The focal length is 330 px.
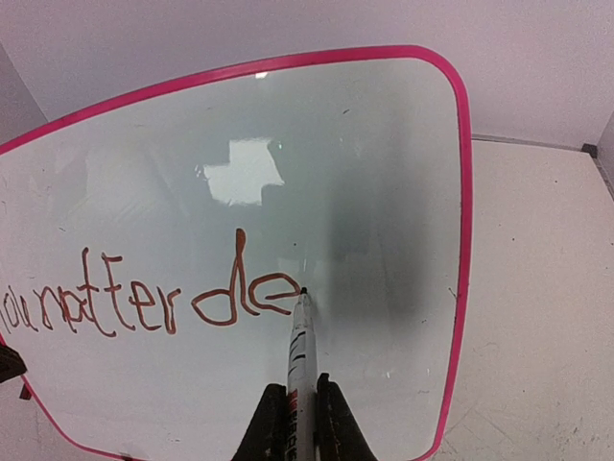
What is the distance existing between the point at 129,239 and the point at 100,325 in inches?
2.66

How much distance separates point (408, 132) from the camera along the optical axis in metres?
0.133

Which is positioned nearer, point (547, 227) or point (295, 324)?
point (295, 324)

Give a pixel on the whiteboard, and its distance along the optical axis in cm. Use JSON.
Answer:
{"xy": [465, 192], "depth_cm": 14.0}

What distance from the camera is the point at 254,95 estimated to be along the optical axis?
130 millimetres

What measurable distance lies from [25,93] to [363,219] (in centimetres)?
82.9

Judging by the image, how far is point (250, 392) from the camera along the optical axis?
182 mm

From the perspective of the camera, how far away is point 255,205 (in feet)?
0.480

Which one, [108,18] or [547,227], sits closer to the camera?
[547,227]

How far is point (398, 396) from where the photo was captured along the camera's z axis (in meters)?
0.179

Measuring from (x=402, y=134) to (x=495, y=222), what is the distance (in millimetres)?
288

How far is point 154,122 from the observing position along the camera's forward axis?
5.32 inches

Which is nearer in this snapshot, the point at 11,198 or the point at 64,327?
the point at 11,198

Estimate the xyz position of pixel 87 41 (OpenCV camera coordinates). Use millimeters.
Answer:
(-372, -333, 431)

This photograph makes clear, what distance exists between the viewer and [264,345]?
170 mm

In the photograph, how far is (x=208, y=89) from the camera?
0.130 m

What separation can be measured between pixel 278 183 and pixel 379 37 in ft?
1.189

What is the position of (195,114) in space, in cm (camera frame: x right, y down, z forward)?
(-4.6, -5.1, 13.4)

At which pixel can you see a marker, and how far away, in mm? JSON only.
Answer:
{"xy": [299, 347], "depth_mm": 115}
